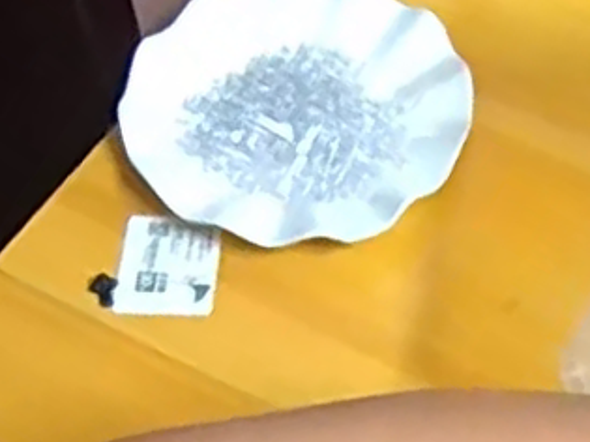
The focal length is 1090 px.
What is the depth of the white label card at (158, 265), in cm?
55.7
